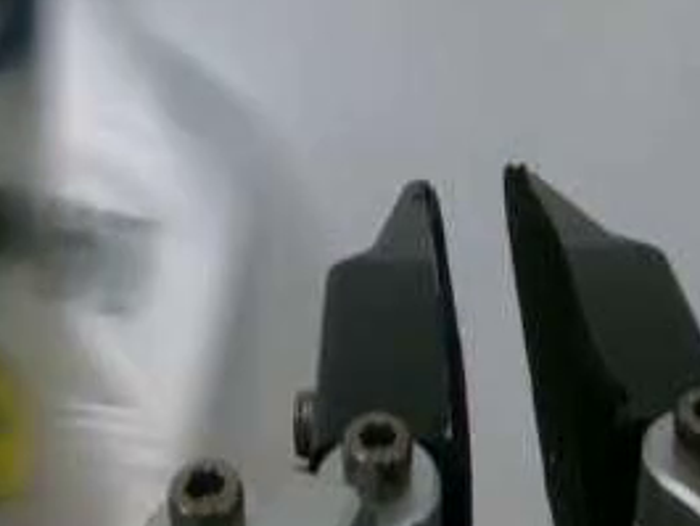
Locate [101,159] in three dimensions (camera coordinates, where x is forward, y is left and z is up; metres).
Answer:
(0.457, 0.130, 0.041)

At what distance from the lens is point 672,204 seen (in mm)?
497

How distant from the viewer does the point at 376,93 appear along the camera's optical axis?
1.623 feet

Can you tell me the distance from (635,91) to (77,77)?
31.3cm

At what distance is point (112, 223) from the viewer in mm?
447

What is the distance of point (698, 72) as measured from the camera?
0.490 metres

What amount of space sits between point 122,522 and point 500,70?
0.274 metres

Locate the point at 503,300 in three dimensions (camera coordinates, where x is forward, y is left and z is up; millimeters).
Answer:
(500, -90, -16)

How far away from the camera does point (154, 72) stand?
0.465 m

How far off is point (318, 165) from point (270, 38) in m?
0.061

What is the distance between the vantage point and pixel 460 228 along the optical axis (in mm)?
496

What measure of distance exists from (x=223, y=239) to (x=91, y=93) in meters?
0.098

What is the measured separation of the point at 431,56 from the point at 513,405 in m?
0.160

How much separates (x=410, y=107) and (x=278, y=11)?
8.6 centimetres

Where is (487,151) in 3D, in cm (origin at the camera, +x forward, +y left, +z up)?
(49.5, -8.0, 4.9)

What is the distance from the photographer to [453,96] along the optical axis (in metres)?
0.494

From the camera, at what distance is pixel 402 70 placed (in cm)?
49.3

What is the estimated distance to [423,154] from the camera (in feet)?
1.630
